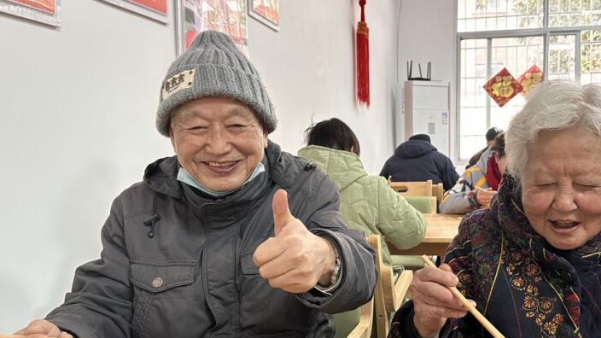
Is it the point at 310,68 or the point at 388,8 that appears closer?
the point at 310,68

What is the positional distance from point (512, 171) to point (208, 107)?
2.29 ft

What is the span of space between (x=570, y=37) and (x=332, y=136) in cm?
553

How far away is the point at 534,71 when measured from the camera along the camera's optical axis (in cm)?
696

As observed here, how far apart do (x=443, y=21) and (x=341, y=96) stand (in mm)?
3309

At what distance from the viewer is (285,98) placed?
3.20m

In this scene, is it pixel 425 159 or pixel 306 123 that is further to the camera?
pixel 425 159

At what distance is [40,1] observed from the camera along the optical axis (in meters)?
1.42

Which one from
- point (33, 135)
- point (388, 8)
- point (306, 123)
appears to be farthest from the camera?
point (388, 8)

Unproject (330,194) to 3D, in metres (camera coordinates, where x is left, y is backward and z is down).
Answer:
(-0.07, -1.41, 0.06)

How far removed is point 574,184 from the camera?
1165mm

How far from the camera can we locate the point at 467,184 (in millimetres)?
3483

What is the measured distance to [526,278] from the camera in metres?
1.21

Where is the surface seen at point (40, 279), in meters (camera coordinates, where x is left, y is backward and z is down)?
(0.59, -1.43, 0.26)

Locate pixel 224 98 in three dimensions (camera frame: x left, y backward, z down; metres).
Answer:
(0.17, -1.34, -0.16)

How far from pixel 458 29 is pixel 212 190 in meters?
6.53

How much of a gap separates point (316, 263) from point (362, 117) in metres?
4.47

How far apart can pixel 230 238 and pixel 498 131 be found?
13.8ft

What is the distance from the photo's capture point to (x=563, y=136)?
46.0 inches

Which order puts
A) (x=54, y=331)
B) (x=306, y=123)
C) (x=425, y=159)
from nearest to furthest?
(x=54, y=331) < (x=306, y=123) < (x=425, y=159)

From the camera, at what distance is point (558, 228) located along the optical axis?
119 cm

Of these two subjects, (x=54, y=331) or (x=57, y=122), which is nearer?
(x=54, y=331)

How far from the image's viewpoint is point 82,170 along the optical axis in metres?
1.59
